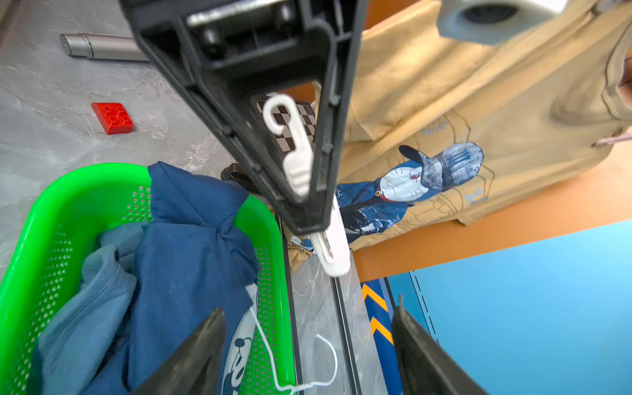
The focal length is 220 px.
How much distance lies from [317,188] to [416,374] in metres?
0.070

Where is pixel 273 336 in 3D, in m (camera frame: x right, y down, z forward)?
(-0.050, 0.186, 0.306)

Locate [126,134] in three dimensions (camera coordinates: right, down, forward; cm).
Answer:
(-28.6, -8.5, 34.7)

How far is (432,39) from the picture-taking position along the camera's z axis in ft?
0.599

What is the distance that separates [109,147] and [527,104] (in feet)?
1.805

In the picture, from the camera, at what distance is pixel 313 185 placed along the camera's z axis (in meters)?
0.078

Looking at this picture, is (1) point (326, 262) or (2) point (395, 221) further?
(2) point (395, 221)

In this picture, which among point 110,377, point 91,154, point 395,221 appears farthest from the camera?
point 395,221

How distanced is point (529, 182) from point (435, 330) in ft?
1.199

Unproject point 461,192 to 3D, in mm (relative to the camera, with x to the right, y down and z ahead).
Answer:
(275, 0, 398)

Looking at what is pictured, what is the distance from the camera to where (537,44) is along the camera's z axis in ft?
0.616

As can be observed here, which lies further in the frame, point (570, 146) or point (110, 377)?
point (570, 146)

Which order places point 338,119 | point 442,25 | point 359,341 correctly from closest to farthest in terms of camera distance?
point 338,119 < point 442,25 < point 359,341

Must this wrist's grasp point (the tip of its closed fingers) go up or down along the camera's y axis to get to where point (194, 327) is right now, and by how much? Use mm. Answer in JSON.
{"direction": "down", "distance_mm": 79}

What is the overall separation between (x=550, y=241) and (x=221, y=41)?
61.8 centimetres

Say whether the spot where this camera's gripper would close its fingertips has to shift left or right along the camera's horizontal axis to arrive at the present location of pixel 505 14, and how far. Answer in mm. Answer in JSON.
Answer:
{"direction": "right", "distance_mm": 73}

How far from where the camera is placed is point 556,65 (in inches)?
8.26

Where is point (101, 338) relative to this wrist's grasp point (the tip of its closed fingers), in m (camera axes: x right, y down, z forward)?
(-0.166, 0.058, 0.081)

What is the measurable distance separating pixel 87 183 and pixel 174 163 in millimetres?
174

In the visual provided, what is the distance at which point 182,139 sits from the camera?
41.2 centimetres

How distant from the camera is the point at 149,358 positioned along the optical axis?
0.192 metres

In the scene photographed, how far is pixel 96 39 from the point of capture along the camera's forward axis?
0.340m

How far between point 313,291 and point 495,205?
410 mm

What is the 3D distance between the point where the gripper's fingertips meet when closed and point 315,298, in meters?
0.441

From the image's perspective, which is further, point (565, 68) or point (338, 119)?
point (565, 68)

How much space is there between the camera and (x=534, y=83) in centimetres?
22.3

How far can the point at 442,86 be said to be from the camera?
0.680 ft
